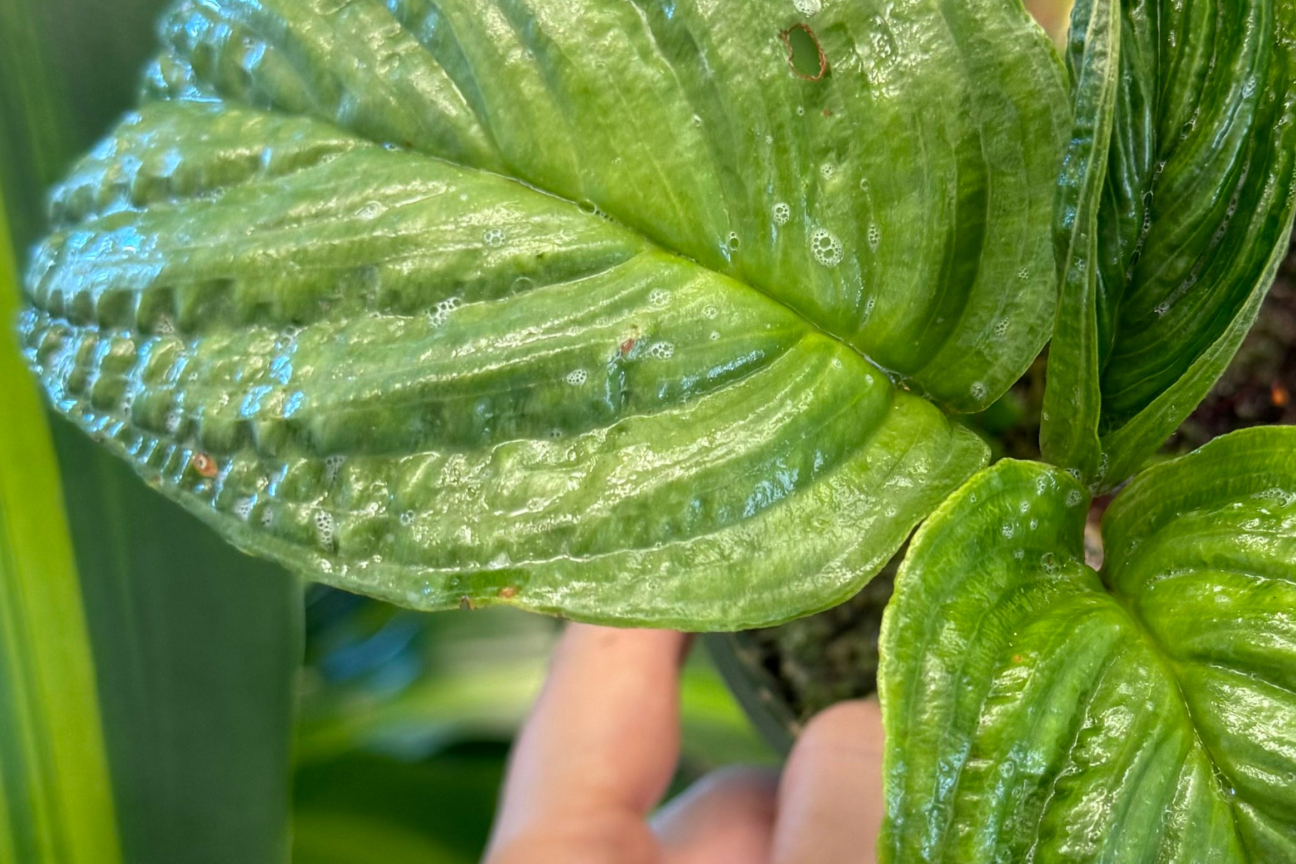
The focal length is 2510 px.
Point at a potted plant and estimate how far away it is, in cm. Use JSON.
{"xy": [796, 370], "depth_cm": 25.7}
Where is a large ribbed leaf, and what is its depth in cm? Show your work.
Pixel: (568, 218)
Endpoints: (32, 304), (1053, 139)
Apparent size = √((1053 - 32)² + (304 - 139)²) = 1034 px
Physical size ≈ 10.6 cm
Depth = focal length · physical size / apparent size = 2510 · 10.6 / 1034 = 25.7 cm
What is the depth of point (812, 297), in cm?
26.0
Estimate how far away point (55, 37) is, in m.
0.315
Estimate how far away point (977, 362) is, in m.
0.268
